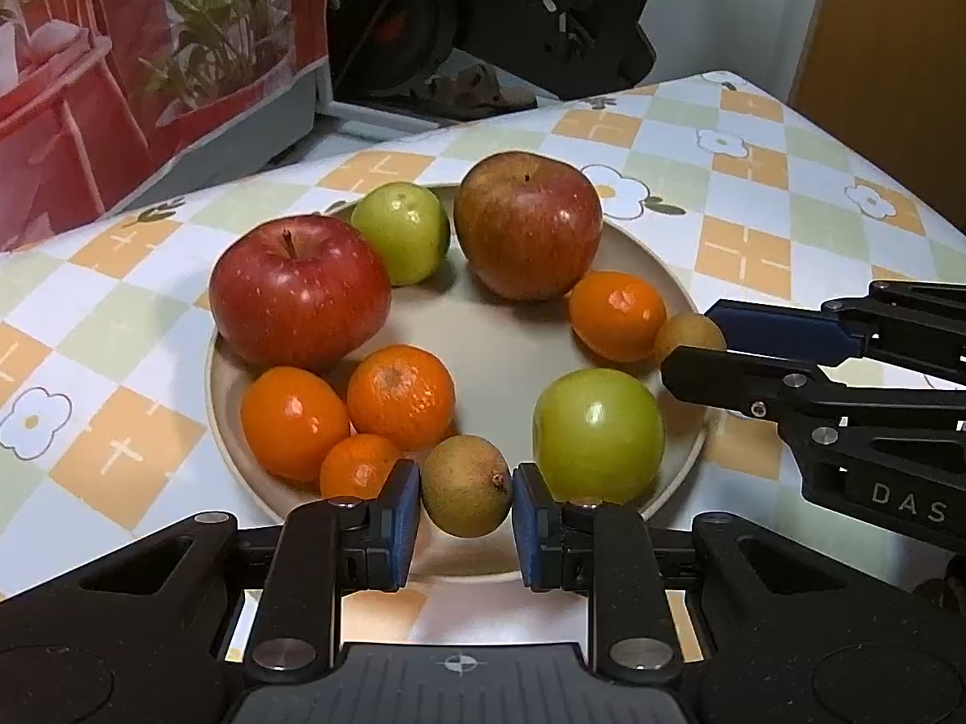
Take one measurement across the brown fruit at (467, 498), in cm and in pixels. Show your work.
True size ~ 2.7 cm
Edges: (463, 435), (470, 538)
Apparent size = sqrt((470 - 463)**2 + (538 - 435)**2) = 103 px
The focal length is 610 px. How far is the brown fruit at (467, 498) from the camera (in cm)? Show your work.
Distance = focal length * true size / apparent size = 610 * 2.7 / 103 = 16.0 cm
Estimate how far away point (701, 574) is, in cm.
8.9
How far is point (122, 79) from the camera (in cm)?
72.3
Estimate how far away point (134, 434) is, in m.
0.23
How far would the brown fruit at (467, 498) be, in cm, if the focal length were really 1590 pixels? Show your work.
Distance = focal length * true size / apparent size = 1590 * 2.7 / 103 = 41.7 cm
